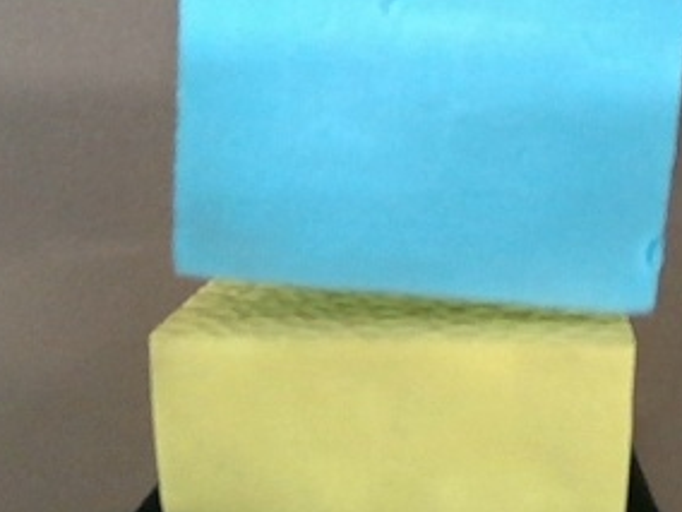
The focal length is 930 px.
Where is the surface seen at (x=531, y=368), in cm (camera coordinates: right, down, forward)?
(2.3, 1.3, 11.0)

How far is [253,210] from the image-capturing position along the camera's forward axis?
11.5 cm

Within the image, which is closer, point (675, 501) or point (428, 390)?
point (428, 390)

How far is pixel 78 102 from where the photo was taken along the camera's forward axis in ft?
0.592

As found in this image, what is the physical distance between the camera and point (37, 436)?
202 mm

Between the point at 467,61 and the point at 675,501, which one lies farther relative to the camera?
the point at 675,501

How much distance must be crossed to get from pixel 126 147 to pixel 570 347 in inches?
4.09

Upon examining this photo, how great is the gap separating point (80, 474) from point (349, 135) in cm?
12.1

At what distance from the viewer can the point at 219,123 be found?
11.3 centimetres

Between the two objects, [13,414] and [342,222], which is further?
[13,414]

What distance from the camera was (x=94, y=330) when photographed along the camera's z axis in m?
0.194

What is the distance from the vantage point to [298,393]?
0.116 metres

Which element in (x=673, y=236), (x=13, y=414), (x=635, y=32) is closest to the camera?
(x=635, y=32)

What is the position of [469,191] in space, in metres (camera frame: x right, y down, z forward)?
(0.015, -0.008, 0.110)

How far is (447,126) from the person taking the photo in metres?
0.109

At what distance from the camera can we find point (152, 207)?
18.4cm

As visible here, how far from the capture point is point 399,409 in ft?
0.375

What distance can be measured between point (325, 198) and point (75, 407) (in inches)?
4.16

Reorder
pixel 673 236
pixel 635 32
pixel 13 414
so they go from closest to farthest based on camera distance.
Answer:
pixel 635 32 → pixel 673 236 → pixel 13 414

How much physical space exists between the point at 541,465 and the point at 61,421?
118 mm

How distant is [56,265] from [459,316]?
4.02 inches

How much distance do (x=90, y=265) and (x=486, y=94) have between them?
10.7cm

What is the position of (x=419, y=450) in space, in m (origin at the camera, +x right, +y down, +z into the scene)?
(0.010, 0.023, 0.116)
